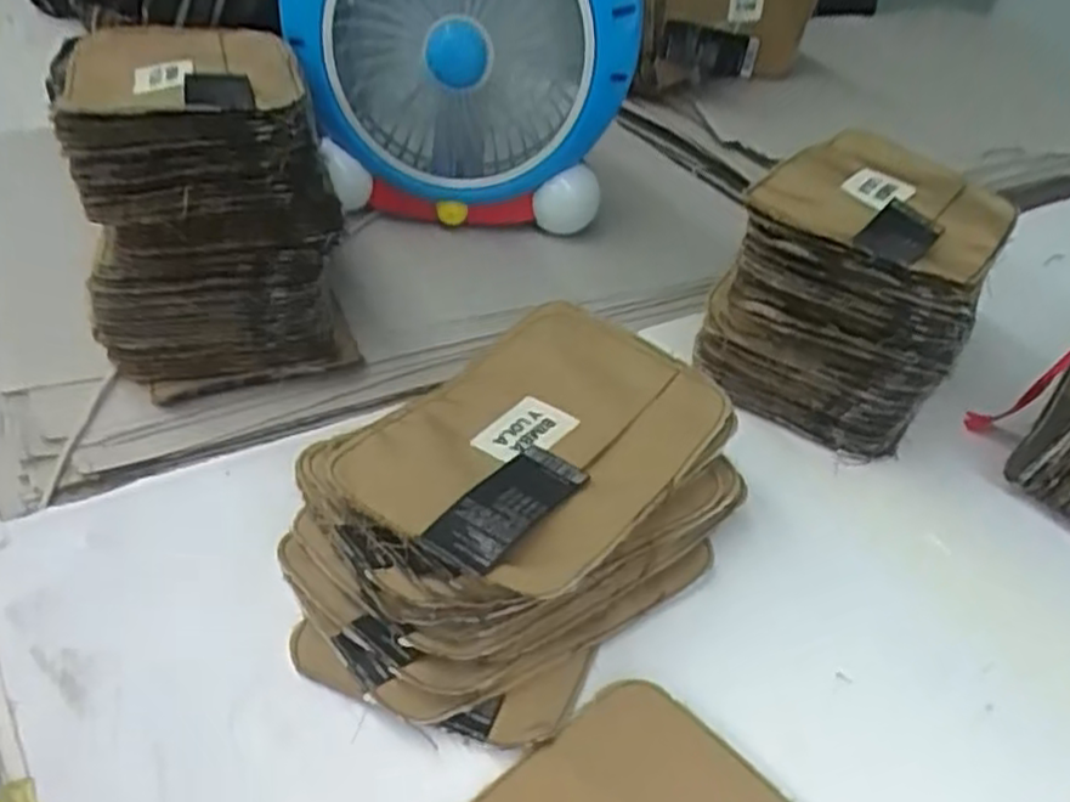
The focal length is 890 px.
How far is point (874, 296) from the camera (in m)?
0.499
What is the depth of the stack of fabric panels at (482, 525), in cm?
43.9
